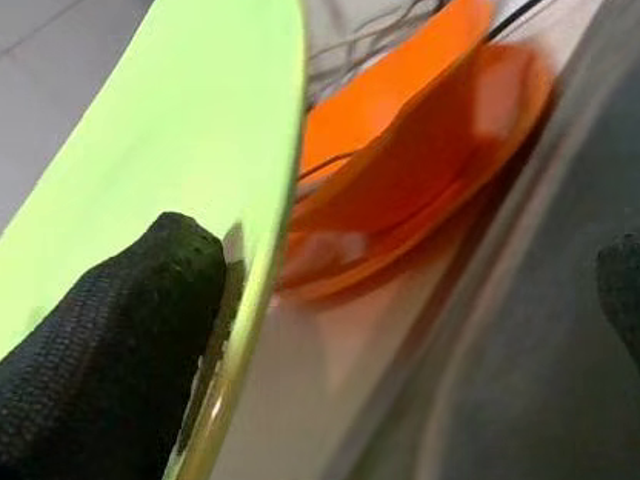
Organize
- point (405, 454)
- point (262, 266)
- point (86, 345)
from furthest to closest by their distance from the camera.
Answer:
point (405, 454) → point (262, 266) → point (86, 345)

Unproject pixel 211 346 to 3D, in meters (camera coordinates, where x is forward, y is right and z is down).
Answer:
(0.092, -0.016, 0.015)

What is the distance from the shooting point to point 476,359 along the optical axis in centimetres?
22.4

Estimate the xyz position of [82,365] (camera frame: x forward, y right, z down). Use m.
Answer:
(0.065, -0.024, 0.013)

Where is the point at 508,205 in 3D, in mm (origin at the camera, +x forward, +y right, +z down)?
(268, 84, -15)

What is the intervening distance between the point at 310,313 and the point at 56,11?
0.688 m

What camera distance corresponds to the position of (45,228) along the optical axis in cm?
23.2

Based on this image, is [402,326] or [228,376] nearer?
[228,376]

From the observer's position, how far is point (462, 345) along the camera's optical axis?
0.743 feet

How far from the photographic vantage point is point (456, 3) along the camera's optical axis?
356 millimetres

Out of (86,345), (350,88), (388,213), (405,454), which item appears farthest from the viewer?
(350,88)

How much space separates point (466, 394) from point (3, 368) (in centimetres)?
17.8

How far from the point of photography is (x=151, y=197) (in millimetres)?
173

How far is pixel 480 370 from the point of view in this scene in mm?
223

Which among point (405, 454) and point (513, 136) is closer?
point (405, 454)

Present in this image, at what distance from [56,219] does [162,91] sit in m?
0.064

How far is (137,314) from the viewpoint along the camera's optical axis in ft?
0.243

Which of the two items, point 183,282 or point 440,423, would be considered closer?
point 183,282

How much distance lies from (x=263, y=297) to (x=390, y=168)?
19.9 centimetres

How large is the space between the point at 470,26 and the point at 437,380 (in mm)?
206

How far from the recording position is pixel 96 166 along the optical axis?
0.710ft

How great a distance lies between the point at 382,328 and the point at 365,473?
74mm

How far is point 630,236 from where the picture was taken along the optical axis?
92 millimetres
